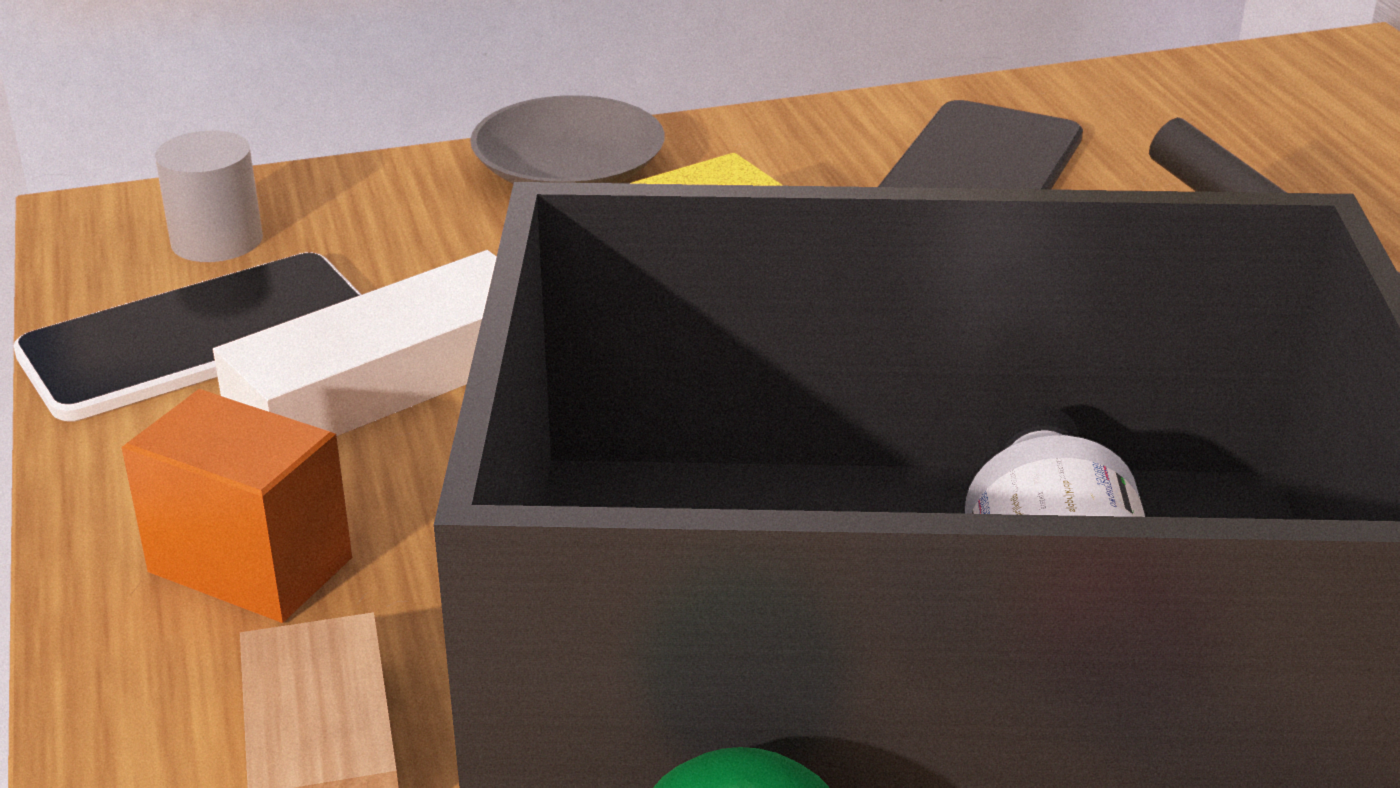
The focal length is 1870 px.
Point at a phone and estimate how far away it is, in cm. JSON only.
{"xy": [169, 335], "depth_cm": 79.5}
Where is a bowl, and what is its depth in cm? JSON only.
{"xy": [567, 140], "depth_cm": 95.9}
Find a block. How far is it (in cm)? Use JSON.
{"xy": [239, 503], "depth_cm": 62.9}
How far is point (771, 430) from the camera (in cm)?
71.9
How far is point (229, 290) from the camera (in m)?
0.826
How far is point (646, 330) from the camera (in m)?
0.695
